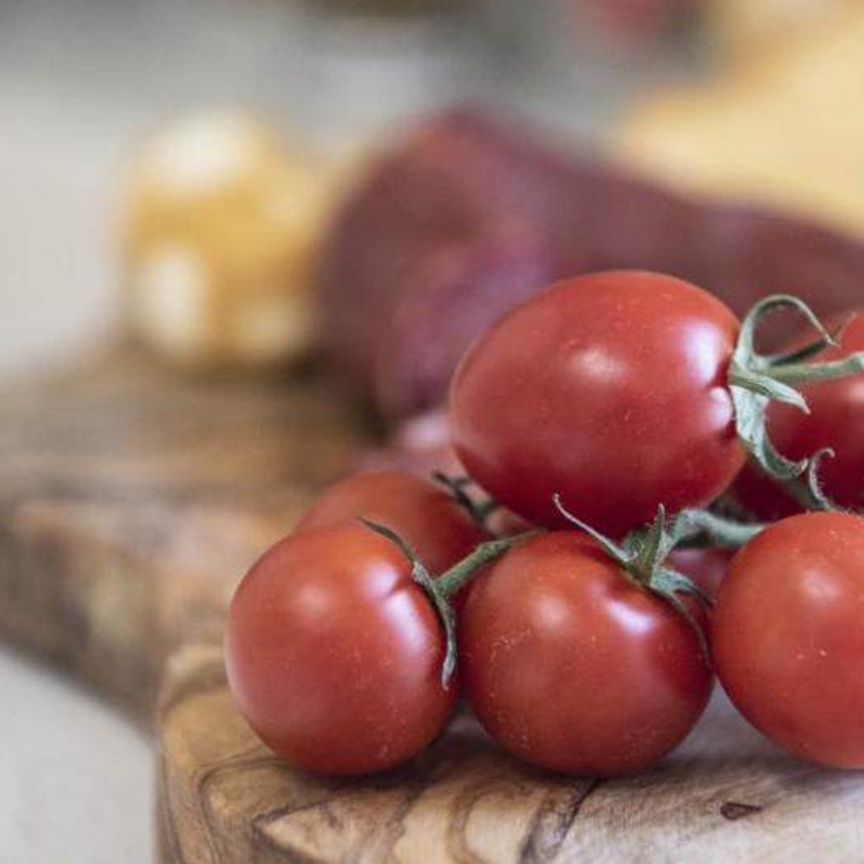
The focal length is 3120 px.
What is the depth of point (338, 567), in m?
0.38
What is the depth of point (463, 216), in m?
0.54
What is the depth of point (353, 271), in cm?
55.2
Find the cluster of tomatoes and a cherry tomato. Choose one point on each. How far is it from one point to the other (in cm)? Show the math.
Cluster of tomatoes: at (704, 547), depth: about 40.1 cm
Cherry tomato: at (601, 400), depth: about 37.9 cm
Offset across the image: about 2.4 cm
Depth offset = 40.1 - 37.9 = 2.2 cm
Straight-line distance = sqrt(offset across the image^2 + depth offset^2) = sqrt(2.4^2 + 2.2^2) = 3.3 cm
